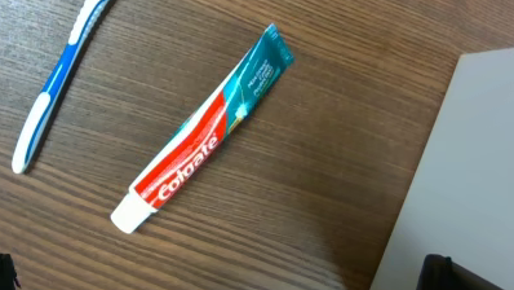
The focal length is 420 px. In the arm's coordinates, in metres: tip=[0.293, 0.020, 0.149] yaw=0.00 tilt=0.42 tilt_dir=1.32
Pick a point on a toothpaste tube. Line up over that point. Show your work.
Toothpaste tube: at (205, 130)
Spot straight below the gripper: (189, 174)
Gap right in the picture ≈ 0.009 m
Gap up in the picture ≈ 0.025 m
Picture right, in the arm's axes = (cos(yaw), sin(yaw)) = (cos(0.00), sin(0.00)) = (1.000, 0.000)
Picture up, in the arm's axes = (-sin(yaw), cos(yaw)) = (0.000, 1.000)
Move = gap right × picture right + gap up × picture up = 0.009 × (1.000, 0.000) + 0.025 × (0.000, 1.000) = (0.009, 0.025) m
Goal = tip + move = (0.293, 0.020) + (0.009, 0.025) = (0.302, 0.045) m
Distance to move = √(0.009² + 0.025²) = 0.027 m
Lined up before moving (within 0.02 m)? 0.027 ≥ 0.02, so no
